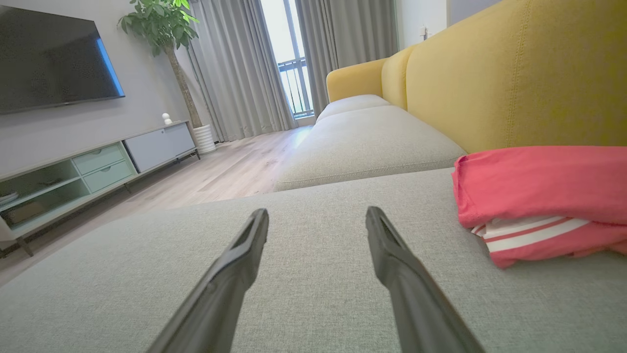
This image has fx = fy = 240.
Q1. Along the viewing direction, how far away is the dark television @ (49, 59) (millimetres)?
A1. Approximately 1786 millimetres.

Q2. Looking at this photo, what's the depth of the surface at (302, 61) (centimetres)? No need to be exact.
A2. The camera is 357 centimetres from the surface at (302, 61).

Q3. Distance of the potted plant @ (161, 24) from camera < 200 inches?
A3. Yes

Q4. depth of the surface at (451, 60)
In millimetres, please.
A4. Looks like 723 millimetres.

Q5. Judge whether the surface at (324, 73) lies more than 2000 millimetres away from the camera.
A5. Yes

